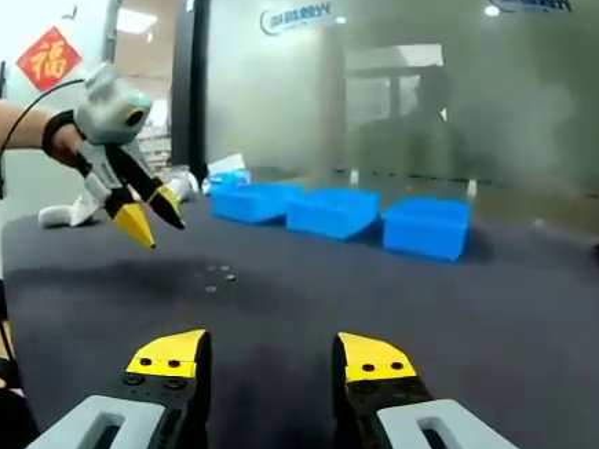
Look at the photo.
Prompt: Estimate the real-world distance between the surface at 375,356 and the bins located at 340,214.
Response: 343 millimeters

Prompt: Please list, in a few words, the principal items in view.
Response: Grippers, blue bins, small metallic pieces, dark tabletop, red wall decoration

Prompt: Which of the two, the surface at 329,287 or the surface at 375,356, is further from the camera?
Response: the surface at 329,287

Prompt: For this image, determine the depth of the surface at 83,376.
Response: 131 millimeters

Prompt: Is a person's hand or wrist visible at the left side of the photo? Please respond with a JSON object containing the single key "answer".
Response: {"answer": "yes"}

Prompt: How far into the scene is the bins located at 340,214, counting from the camera?
Response: 427 millimeters

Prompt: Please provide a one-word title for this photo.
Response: Workstation

